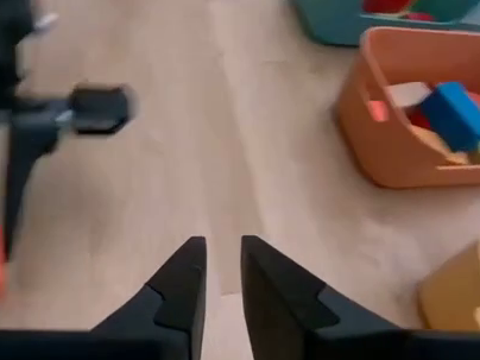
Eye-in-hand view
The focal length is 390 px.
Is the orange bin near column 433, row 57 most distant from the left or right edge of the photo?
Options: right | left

left

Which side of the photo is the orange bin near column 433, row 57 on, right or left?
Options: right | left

right

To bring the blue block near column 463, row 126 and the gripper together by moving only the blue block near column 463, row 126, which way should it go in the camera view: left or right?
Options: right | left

left

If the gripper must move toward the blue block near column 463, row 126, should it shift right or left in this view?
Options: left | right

right

